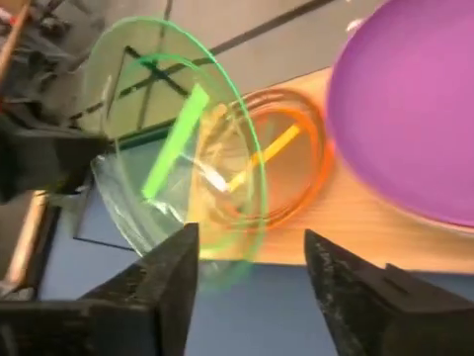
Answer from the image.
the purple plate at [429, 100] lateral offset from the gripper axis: right by 128mm
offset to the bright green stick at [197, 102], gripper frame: left by 20mm; up by 36mm; forward by 67mm
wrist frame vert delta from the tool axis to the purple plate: up by 32mm
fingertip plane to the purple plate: 117mm
